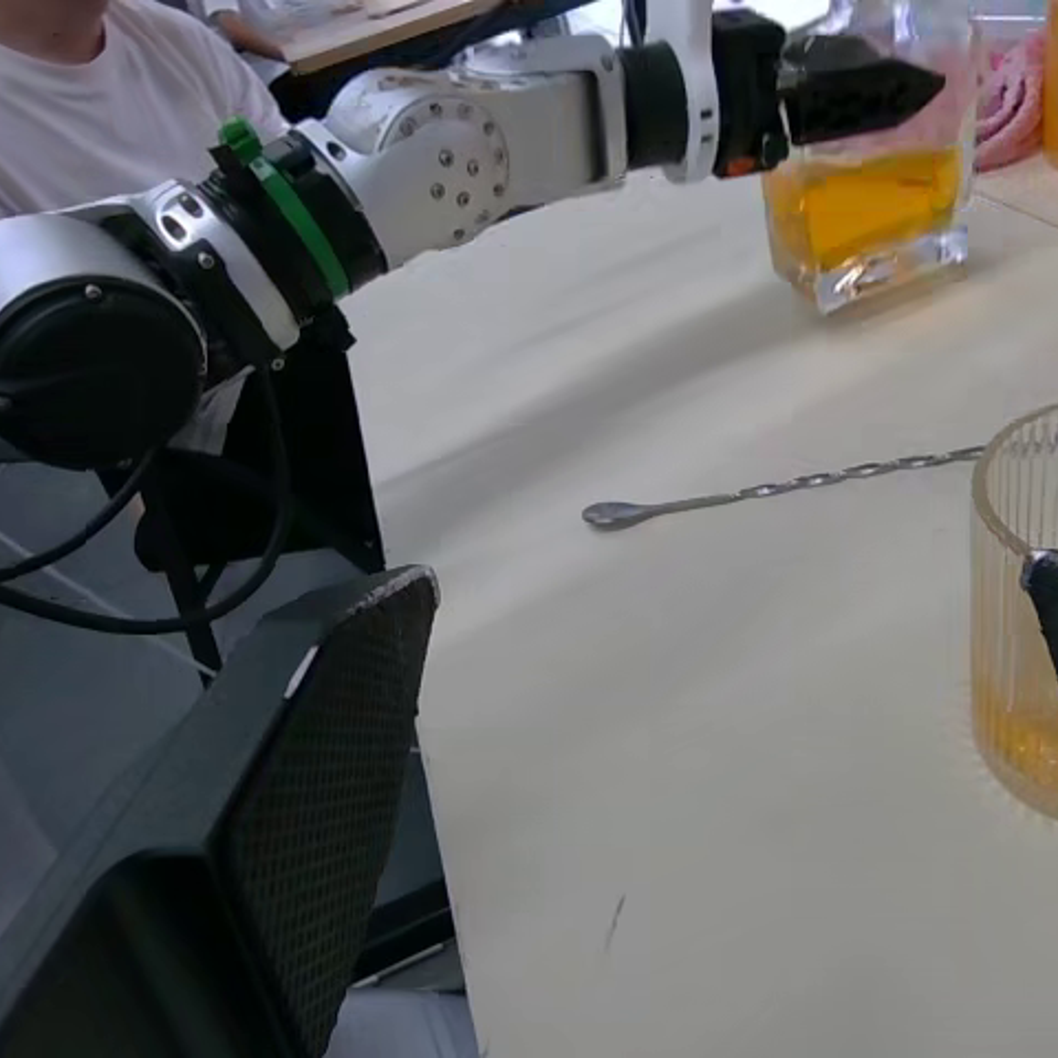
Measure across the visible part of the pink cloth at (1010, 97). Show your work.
True size ≈ 7.2 cm
Edge pixels: (1008, 163), (1013, 46)
Apparent size = √((1013 - 1008)² + (163 - 46)²) = 117 px
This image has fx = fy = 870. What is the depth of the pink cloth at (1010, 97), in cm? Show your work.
Distance from the camera = focal length × true size / apparent size = 870 × 7.2 / 117 = 53.5 cm
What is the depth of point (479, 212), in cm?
33.9
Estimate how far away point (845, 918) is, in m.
0.222
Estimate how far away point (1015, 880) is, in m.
0.220
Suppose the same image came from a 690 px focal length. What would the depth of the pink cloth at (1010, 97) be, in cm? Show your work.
Distance from the camera = focal length × true size / apparent size = 690 × 7.2 / 117 = 42.5 cm
